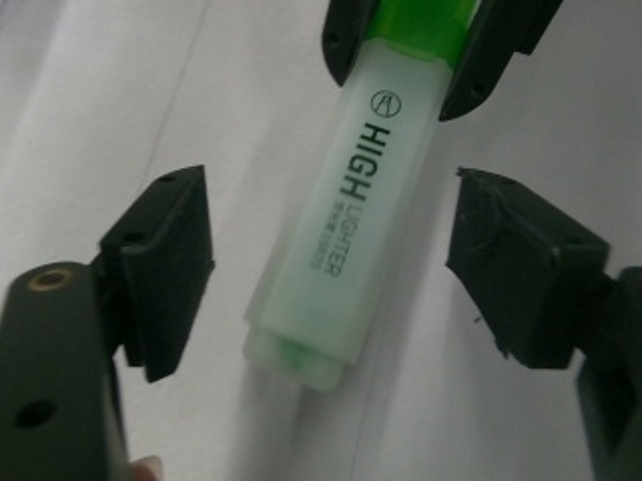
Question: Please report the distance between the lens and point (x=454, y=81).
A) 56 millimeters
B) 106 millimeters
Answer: B

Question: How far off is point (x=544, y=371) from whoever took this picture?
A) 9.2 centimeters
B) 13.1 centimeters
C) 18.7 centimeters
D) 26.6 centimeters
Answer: B

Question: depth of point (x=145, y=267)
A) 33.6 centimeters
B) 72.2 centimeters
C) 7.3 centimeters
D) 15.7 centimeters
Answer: C

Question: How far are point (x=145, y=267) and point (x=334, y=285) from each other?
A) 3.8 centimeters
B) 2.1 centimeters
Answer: A

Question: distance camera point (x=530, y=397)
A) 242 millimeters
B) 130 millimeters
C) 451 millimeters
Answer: B

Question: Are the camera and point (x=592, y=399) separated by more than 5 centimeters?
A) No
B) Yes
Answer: B

